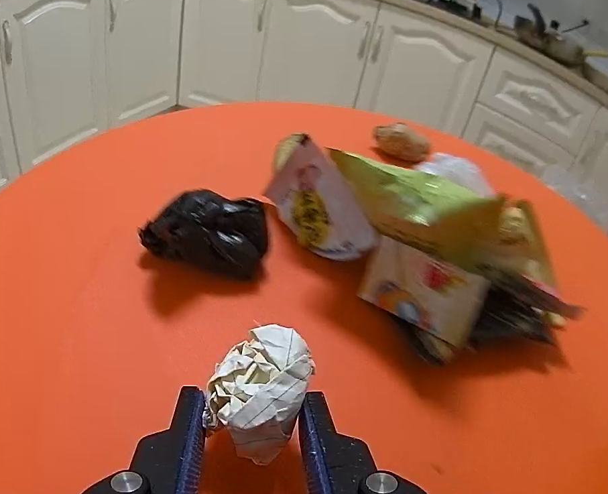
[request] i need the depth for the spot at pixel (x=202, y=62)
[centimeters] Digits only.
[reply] 167.6
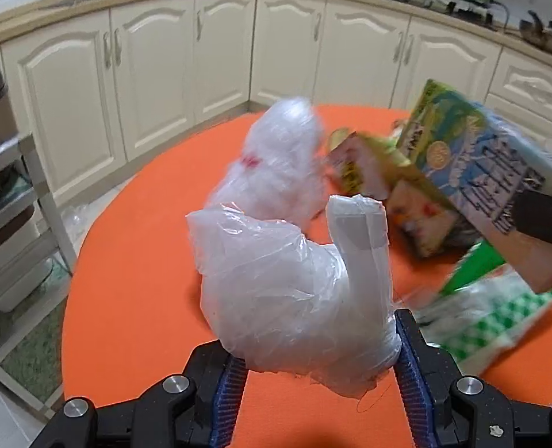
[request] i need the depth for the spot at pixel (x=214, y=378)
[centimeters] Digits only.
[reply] 8.5
